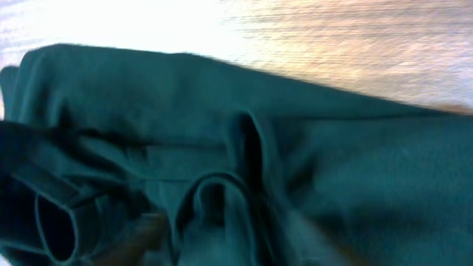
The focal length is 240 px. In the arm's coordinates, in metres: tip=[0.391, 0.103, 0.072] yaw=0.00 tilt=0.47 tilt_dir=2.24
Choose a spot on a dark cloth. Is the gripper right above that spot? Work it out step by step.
Dark cloth: at (273, 158)
Going straight down, the gripper lands at: (264, 180)
Offset right in the picture ≈ 0.005 m
Offset up in the picture ≈ 0.014 m
Picture right, in the arm's axes = (cos(yaw), sin(yaw)) = (cos(0.00), sin(0.00)) = (1.000, 0.000)
Picture up, in the arm's axes = (-sin(yaw), cos(yaw)) = (0.000, 1.000)
Move = offset right * picture right + offset up * picture up = 0.005 * (1.000, 0.000) + 0.014 * (0.000, 1.000) = (0.005, 0.014) m
Target = tip + move = (0.391, 0.103) + (0.005, 0.014) = (0.396, 0.117) m
Distance to move = sqrt(0.005^2 + 0.014^2) = 0.015 m
Lined up (within 0.02 m)? 0.015 < 0.02, so yes
